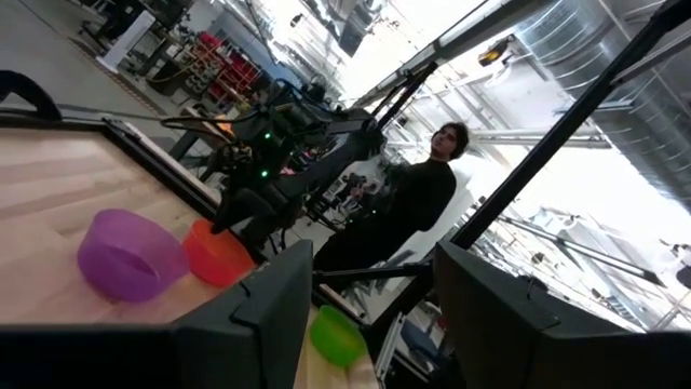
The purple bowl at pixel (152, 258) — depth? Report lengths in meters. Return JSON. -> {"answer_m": 0.446}
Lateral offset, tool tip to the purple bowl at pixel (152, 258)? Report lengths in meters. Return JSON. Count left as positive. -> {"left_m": 0.262}
